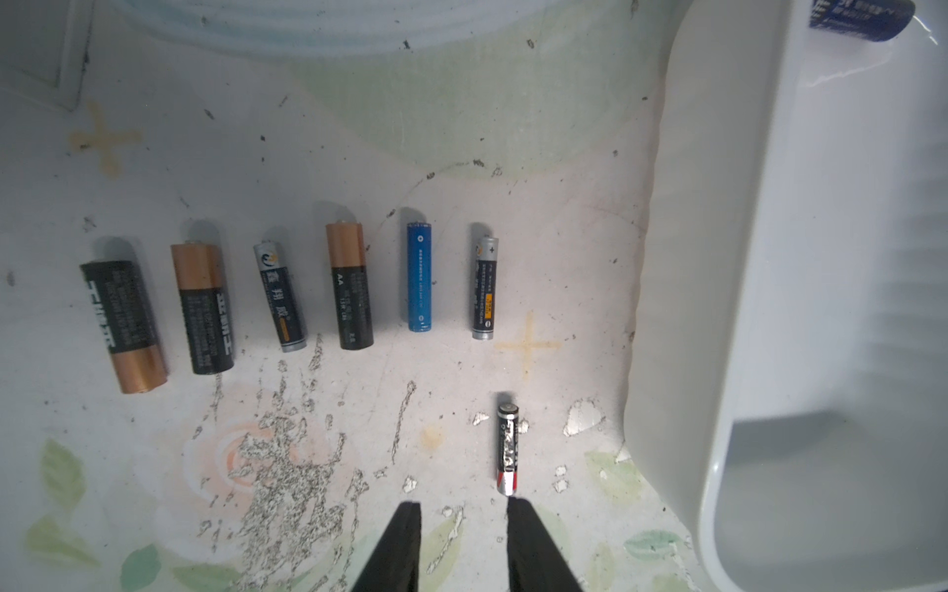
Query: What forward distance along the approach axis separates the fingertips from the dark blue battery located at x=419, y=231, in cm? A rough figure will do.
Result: Approx. 7 cm.
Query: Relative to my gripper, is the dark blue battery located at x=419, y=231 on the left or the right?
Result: Easy: left.
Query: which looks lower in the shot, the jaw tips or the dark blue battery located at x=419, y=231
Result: The jaw tips are lower in the shot.
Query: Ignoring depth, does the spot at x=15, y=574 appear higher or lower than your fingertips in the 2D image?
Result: In the 2D image, the spot at x=15, y=574 appears lower than the fingertips.
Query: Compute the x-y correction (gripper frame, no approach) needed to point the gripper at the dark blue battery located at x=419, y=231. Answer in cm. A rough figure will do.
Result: Shift 2 cm left and 5 cm up.
